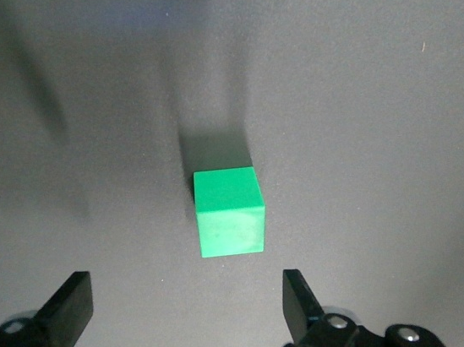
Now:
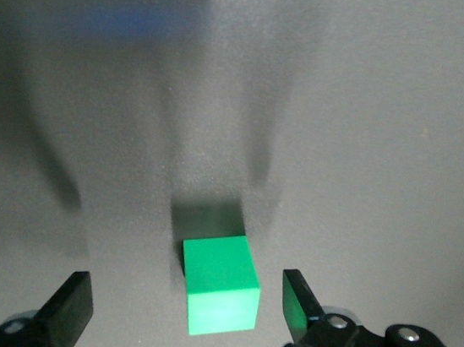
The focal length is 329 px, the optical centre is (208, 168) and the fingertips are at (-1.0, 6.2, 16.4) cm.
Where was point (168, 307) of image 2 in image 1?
[185, 243]
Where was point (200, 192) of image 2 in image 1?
[205, 122]
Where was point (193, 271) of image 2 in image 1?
[203, 195]
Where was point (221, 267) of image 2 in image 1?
[229, 191]
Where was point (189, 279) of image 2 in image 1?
[198, 200]
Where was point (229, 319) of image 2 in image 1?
[239, 239]
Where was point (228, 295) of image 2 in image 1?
[236, 213]
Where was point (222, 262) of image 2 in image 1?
[230, 187]
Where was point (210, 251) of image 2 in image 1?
[218, 179]
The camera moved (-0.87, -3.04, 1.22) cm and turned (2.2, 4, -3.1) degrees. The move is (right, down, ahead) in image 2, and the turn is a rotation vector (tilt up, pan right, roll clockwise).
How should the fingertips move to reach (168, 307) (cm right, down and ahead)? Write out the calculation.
In image 1: (185, 243)
Lens distortion: small
With the camera's turn undone = (185, 243) rotated by (-2.2, -4, 3.1) degrees = (157, 255)
Parallax in y = 255 - 307 = -52 px
Pixels from centre = 255 - 168 = 87 px
Depth = (focal length × move down - pixels from centre × move ahead) / parallax = (329 × (-3.04) - 87 × 1.22) / (-52) = (-1000.16 - 106.14) / (-52) = -1106.3 / (-52) = 21.3 cm
Right of the camera = (x - centre x) × depth / focal length = (168 - 208) × 21.3 / 329 = -2.6 cm
Down from the camera = (y - centre y) × depth / focal length = (307 - 168) × 21.3 / 329 = 9.0 cm
Offset = (right, down, depth) - fingertips = (-2.6, 9.0, 21.3) - (-1.0, 6.2, 16.4) = (-1.6, 2.8, 4.9) cm
Between the fingers? no
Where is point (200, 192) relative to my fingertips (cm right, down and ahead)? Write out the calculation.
In image 1: (205, 122)
Lens distortion: small
With the camera's turn undone = (205, 122) rotated by (-2.2, -4, 3.1) degrees = (184, 134)
Parallax in y = 134 - 192 = -58 px
Pixels from centre = 134 - 168 = -34 px
Depth = (focal length × move down - pixels from centre × move ahead) / parallax = (329 × (-3.04) - (-34) × 1.22) / (-58) = (-1000.16 - (-41.48)) / (-58) = -958.68 / (-58) = 16.5 cm
Right of the camera = (x - centre x) × depth / focal length = (200 - 208) × 16.5 / 329 = -0.4 cm
Down from the camera = (y - centre y) × depth / focal length = (192 - 168) × 16.5 / 329 = 1.2 cm
Offset = (right, down, depth) - fingertips = (-0.4, 1.2, 16.5) - (-1.0, 6.2, 16.4) = (0.6, -5.0, 0.1) cm
Between the fingers? no
